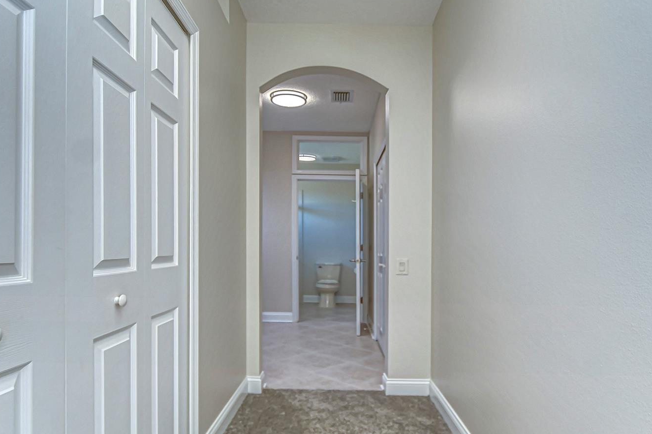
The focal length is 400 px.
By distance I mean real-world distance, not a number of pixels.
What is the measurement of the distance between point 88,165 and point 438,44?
2.38 meters

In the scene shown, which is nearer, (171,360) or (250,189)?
(171,360)

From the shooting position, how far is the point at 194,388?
1.87 m

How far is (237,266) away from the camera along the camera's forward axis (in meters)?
2.67

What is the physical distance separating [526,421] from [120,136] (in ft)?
5.45

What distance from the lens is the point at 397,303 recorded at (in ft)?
9.43

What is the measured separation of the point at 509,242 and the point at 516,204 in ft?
0.51

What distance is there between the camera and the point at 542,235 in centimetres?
127

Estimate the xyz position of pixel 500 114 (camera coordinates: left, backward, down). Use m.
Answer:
(-0.72, -1.63, -0.42)

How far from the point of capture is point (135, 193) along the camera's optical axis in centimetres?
140

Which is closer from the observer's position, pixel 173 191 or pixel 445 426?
pixel 173 191

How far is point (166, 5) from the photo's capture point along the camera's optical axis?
1665mm

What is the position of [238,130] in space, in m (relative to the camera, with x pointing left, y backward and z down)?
(0.58, -2.72, -0.58)

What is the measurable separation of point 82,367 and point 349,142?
4.96 metres

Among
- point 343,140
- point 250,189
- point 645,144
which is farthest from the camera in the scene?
point 343,140

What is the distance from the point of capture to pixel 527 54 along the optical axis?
4.56ft

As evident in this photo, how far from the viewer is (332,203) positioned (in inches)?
291

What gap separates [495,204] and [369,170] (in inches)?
153

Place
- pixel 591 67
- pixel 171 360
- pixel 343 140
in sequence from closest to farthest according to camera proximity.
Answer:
pixel 591 67, pixel 171 360, pixel 343 140

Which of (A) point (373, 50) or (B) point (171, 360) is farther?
(A) point (373, 50)

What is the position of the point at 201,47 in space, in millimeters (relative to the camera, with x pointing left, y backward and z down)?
(609, -2032, -836)

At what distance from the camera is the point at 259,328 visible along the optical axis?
2933mm

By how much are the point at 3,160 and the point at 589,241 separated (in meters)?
1.38
